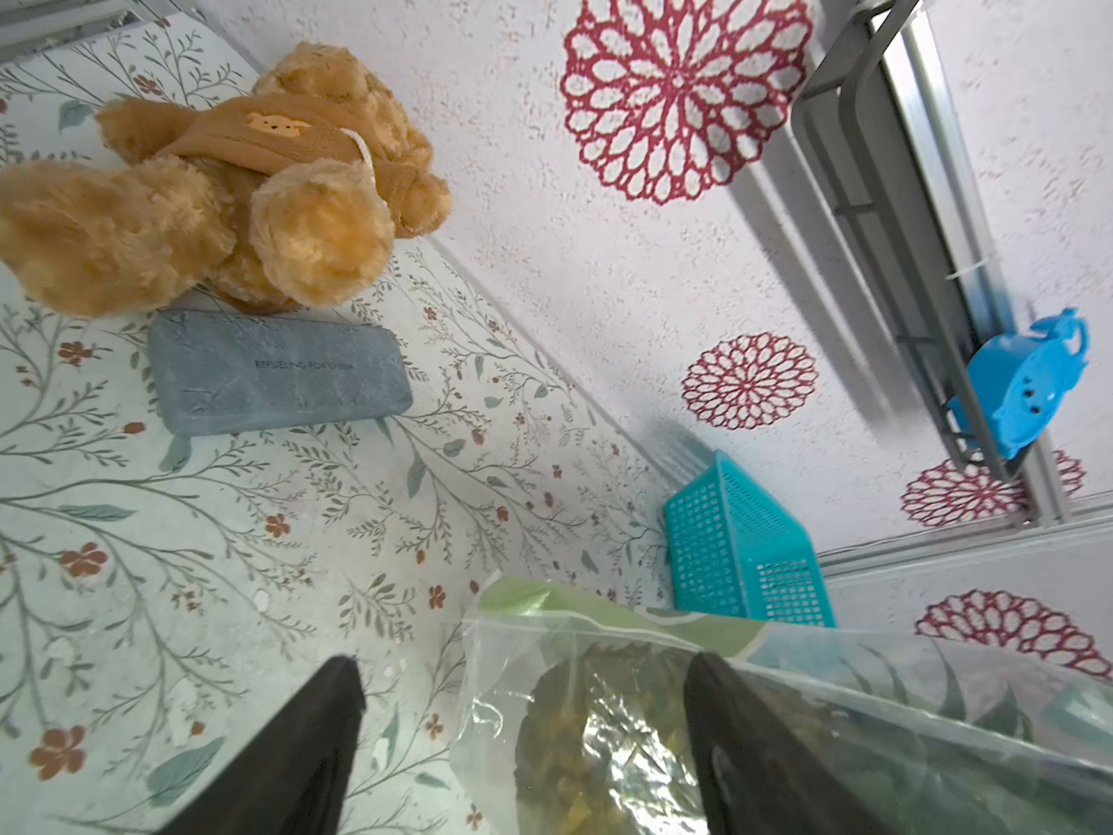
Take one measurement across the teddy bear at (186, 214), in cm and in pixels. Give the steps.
True span ≈ 31.3 cm
Endpoints: (10, 268), (428, 140)
Apparent span = √((428 − 10)² + (268 − 140)²) = 437 px
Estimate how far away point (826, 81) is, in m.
0.329
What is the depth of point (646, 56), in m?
0.413
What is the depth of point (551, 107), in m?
0.452
